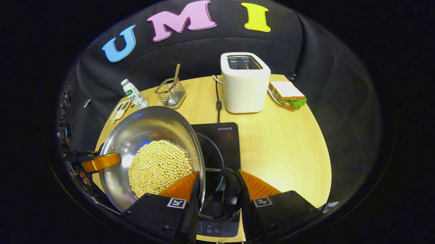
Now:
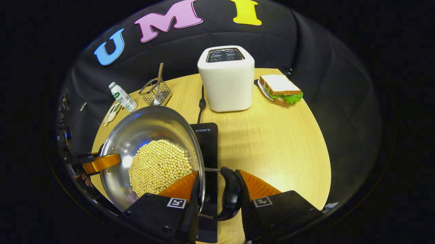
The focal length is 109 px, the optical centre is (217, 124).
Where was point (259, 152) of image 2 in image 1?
[270, 149]
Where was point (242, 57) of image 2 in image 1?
[258, 65]
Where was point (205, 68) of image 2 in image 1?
[226, 72]
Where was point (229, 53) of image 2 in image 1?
[244, 60]
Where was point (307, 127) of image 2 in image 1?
[309, 128]
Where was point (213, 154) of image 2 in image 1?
[234, 149]
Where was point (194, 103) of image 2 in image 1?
[209, 104]
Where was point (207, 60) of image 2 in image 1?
[226, 65]
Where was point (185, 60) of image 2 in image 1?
[197, 62]
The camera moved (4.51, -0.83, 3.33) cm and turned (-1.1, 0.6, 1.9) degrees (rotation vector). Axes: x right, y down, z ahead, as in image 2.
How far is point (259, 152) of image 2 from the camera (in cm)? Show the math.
Same point in image 1: (270, 149)
Lens distortion: too large to triangulate
Estimated depth ≈ 23.4 cm
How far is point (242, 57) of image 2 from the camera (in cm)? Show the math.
Same point in image 1: (258, 65)
Lens distortion: too large to triangulate
Estimated depth ≈ 20.7 cm
